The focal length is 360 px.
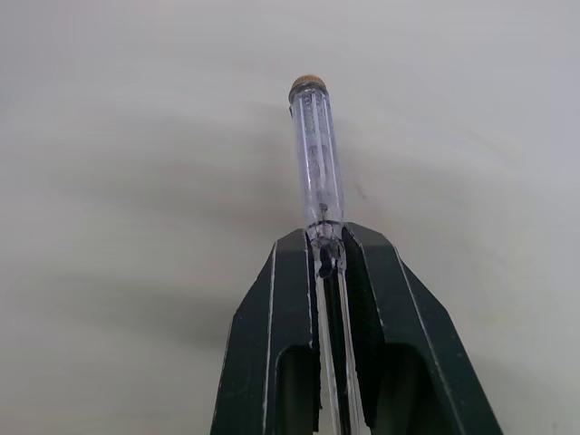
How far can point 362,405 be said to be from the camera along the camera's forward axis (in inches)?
2.68

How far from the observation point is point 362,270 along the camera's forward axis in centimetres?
7.1

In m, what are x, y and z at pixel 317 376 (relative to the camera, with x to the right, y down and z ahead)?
(0.005, 0.027, 0.061)

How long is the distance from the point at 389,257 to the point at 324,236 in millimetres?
21

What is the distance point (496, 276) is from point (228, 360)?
9.5 cm

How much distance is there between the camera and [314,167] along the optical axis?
4.00 inches

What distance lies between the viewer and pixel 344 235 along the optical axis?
8.9 centimetres

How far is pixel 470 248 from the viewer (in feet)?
0.392

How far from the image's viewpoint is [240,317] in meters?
0.064

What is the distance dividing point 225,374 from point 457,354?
1.49 inches

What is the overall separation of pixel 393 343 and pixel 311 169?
5.7 cm

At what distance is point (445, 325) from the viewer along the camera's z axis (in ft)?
0.200

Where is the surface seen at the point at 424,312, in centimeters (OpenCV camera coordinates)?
(2.4, 1.6, 6.2)

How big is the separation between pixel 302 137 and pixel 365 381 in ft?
0.229

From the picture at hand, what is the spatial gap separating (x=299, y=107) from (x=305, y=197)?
30 millimetres

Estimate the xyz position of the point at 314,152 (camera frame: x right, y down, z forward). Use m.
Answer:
(0.007, -0.019, 0.103)

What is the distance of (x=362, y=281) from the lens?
70mm

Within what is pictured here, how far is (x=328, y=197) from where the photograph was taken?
0.321 feet
